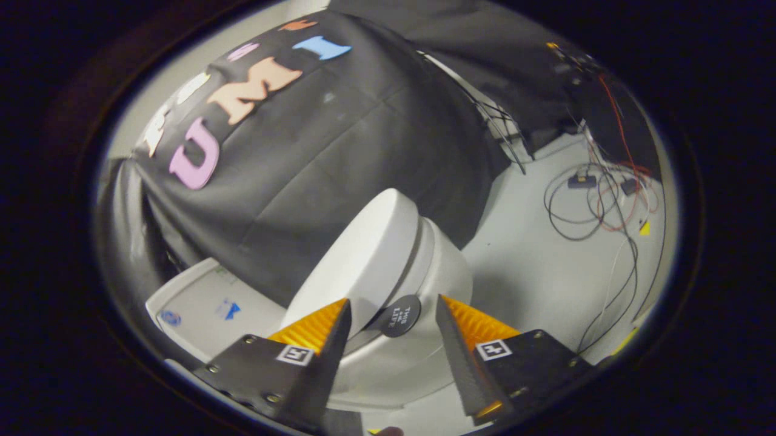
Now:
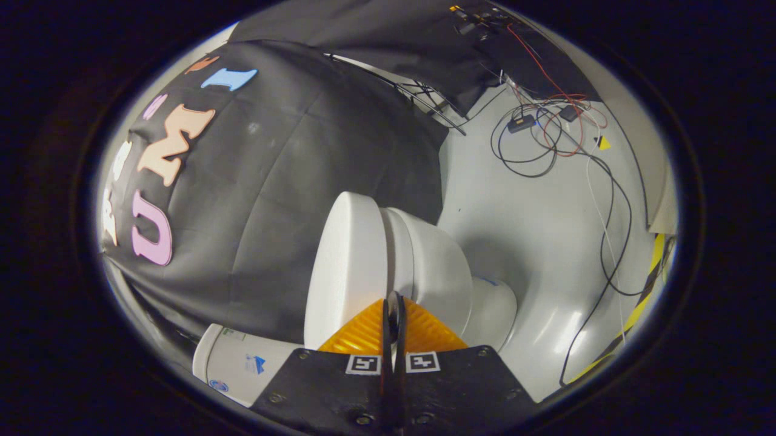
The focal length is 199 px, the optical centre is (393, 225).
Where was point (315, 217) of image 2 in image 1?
[353, 201]
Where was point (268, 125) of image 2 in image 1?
[343, 99]
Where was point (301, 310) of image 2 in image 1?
[298, 277]
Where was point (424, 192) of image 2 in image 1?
[462, 216]
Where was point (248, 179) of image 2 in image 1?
[307, 145]
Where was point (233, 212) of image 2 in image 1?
[280, 169]
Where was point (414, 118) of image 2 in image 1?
[482, 141]
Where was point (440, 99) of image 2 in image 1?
[514, 130]
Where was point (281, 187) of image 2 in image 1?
[334, 163]
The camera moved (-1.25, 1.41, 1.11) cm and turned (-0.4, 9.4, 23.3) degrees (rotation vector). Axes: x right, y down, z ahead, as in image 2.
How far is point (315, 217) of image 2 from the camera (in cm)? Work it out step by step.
Match in image 1: (353, 201)
Lens distortion: small
Corrected for the turn = (353, 201) rotated by (0.4, -9.4, -23.3) degrees = (311, 224)
Disparity in y = 224 - 217 = 7 px, too small to triangulate
Depth by eye ≈ 62.7 cm
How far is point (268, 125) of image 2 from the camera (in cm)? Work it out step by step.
Match in image 1: (343, 99)
Lens distortion: too large to triangulate
Depth by eye ≈ 51.0 cm
